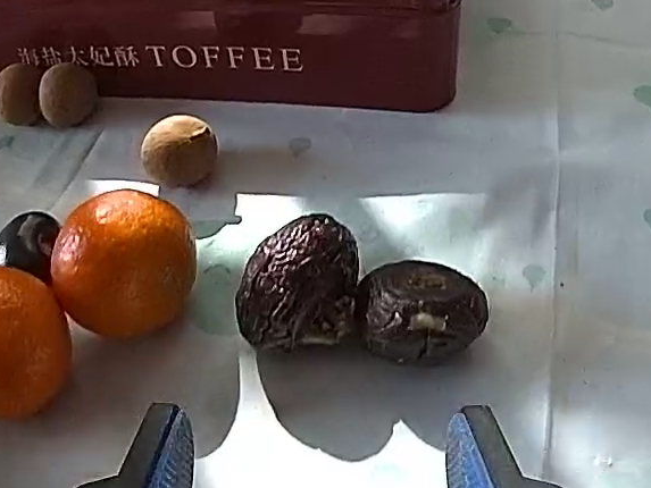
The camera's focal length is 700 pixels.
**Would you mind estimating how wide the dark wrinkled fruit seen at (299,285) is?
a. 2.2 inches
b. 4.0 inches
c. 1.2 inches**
c.

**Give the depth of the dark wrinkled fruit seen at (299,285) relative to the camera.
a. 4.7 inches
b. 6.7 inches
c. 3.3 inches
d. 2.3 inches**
b.

